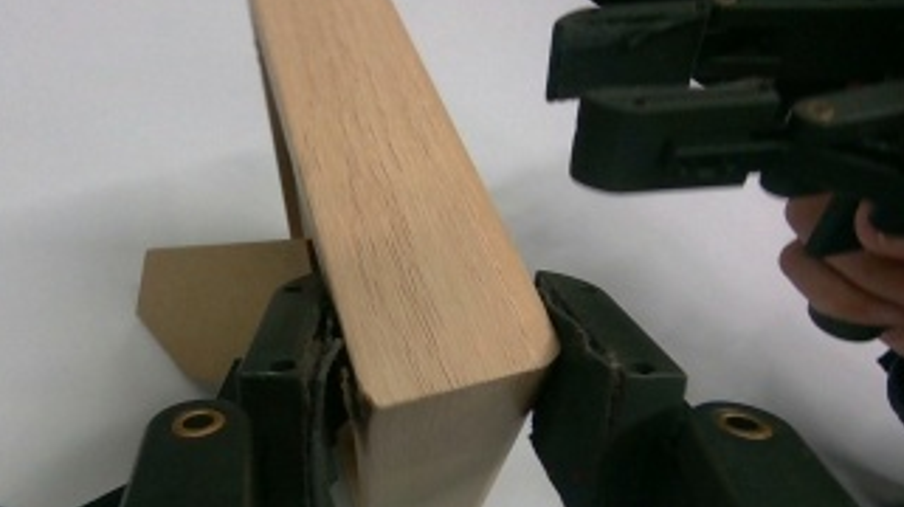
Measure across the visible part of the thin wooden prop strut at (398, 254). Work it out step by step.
Physical size ≈ 2.6 cm
Edges: (322, 271), (506, 231)
Size in pixels = sqrt((506 - 322)^2 + (271 - 231)^2) = 188 px
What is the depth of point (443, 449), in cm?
8.6
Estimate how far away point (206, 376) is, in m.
0.19
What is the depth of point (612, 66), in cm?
16.3
